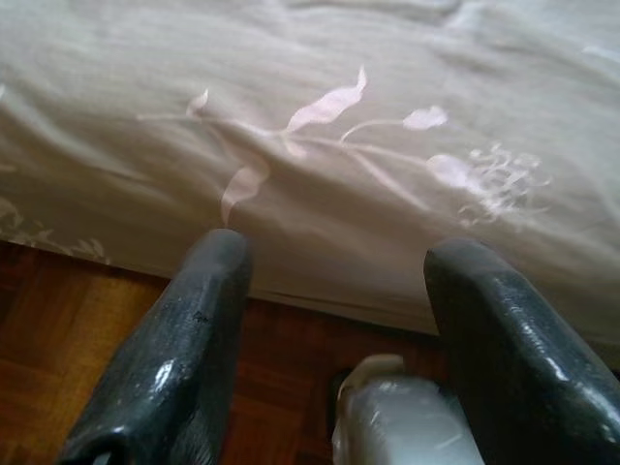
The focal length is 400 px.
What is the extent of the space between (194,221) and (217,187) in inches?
1.45

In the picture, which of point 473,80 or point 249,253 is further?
point 473,80

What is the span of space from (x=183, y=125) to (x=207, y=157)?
2.7 cm

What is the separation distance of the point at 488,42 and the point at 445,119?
0.077 meters

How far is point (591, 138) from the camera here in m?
0.259

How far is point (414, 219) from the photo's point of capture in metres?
0.256

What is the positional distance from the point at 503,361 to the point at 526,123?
0.246 m

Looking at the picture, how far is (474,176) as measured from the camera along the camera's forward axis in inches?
10.05

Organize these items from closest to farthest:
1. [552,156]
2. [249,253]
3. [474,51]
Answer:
[249,253], [552,156], [474,51]

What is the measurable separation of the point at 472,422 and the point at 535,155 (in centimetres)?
22.9

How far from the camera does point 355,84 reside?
0.897 feet

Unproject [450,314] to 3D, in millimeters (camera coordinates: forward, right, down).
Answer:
(89, 31, 19)

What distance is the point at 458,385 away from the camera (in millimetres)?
86

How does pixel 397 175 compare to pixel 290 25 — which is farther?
pixel 290 25

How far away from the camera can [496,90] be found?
271mm

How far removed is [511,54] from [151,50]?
0.851ft

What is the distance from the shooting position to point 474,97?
27.0 centimetres

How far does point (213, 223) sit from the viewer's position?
0.928 feet

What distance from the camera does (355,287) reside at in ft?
1.013

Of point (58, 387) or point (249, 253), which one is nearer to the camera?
point (249, 253)

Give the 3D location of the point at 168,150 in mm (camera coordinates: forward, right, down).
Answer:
(267, -100, -55)

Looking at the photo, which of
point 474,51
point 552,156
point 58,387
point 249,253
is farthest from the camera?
point 58,387

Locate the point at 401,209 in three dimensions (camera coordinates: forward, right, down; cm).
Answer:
(25.5, 5.7, -1.4)
